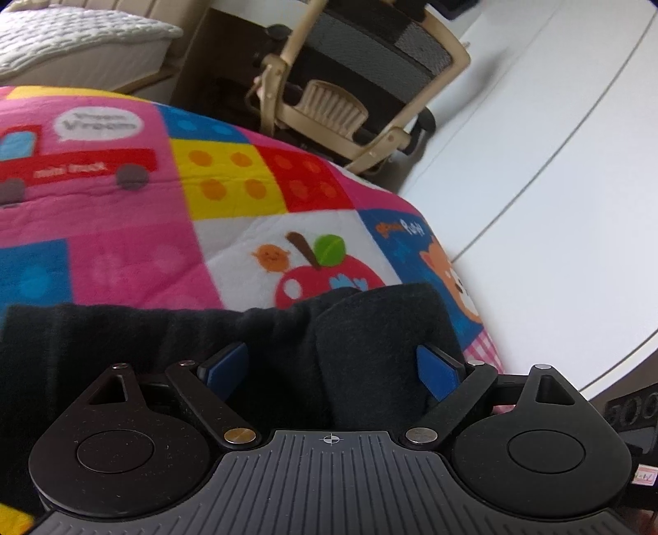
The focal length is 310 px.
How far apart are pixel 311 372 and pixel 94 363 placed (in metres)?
0.098

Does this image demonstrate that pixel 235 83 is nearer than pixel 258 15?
No

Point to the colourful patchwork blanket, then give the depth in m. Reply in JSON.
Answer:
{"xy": [230, 206], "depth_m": 0.234}

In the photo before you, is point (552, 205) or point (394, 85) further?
point (394, 85)

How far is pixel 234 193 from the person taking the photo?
0.242 metres

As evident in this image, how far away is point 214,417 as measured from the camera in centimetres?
6.5

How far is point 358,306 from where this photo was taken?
14.6cm

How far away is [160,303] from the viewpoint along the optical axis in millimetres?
160

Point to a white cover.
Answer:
(74, 45)

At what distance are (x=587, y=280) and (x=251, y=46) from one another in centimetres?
150.6

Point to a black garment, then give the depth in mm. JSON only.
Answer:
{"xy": [165, 346], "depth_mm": 122}

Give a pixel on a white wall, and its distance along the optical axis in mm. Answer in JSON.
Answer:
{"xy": [555, 165], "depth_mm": 427}

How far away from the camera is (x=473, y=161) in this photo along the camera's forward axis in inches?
25.74

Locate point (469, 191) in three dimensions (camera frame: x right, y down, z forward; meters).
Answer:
(0.316, -0.184, 0.637)

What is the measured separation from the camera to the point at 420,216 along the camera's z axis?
1.523 ft

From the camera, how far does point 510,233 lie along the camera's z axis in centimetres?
49.5

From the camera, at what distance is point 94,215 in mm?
157

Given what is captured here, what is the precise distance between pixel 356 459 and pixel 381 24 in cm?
87.9

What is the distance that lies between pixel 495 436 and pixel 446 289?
313mm

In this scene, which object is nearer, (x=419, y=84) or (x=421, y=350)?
(x=421, y=350)

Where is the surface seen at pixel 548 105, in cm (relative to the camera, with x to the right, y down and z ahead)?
(46.0, -35.1, 45.9)
